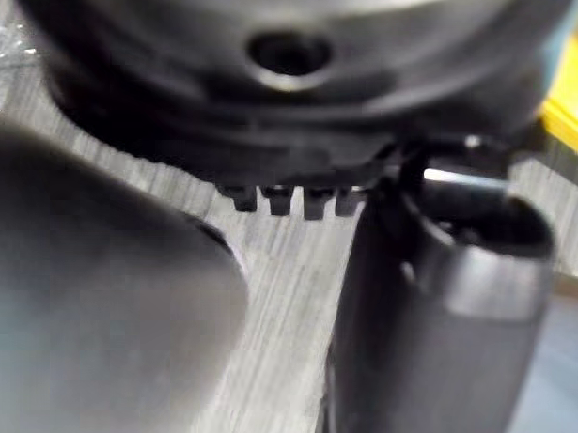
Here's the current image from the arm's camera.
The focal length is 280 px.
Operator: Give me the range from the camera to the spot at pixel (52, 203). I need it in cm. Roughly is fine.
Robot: 7 cm.
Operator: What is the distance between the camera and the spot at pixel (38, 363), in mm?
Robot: 68 mm.
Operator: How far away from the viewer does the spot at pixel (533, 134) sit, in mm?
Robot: 94 mm.
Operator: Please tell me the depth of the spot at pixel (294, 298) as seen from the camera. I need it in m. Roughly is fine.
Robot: 0.71 m.
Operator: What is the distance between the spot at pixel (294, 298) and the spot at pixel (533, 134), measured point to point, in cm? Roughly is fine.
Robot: 66 cm.
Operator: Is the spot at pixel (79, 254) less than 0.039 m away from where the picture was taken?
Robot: No.
